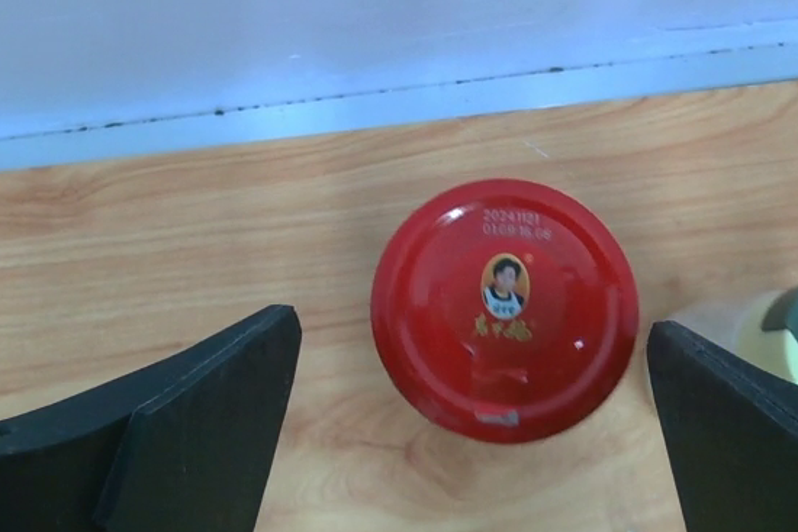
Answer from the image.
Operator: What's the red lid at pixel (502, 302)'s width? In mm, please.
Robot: 64
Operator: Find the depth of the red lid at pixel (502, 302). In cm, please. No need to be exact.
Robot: 15
